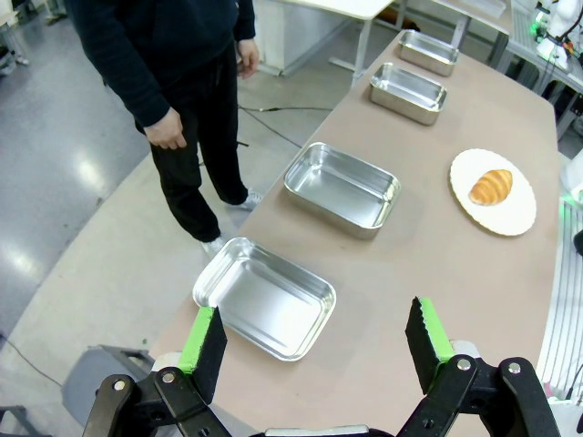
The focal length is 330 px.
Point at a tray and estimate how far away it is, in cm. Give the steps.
Position in the image: (276, 304)
Edge pixels: (241, 335), (285, 261)
Apparent size = sqrt((285 - 241)**2 + (335 - 261)**2) = 86 px
Real size ~ 13.1 cm
Distance from the camera = focal length * real size / apparent size = 330 * 13.1 / 86 = 50.3 cm
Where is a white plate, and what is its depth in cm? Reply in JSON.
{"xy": [511, 218], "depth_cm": 57.9}
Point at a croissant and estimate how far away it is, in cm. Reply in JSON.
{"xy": [493, 187], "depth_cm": 58.1}
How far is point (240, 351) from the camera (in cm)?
46.0
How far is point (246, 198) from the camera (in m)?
1.569
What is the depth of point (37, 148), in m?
1.875
